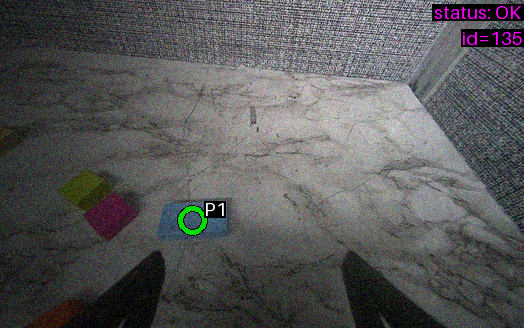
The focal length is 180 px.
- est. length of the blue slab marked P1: 2.4 in
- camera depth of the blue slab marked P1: 6.5 in
